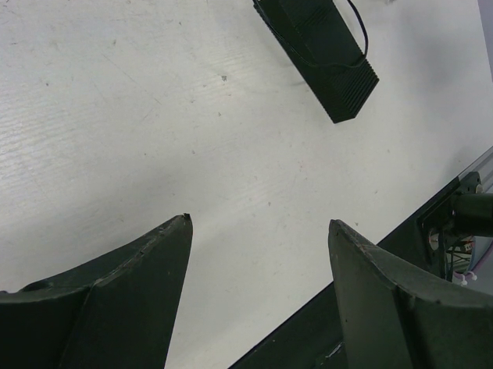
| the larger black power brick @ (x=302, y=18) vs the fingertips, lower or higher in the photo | Higher |
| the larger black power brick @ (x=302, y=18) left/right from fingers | Right 0.03 metres |
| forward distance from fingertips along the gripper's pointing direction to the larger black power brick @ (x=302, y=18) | 0.22 metres |
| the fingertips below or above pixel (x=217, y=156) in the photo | Below |
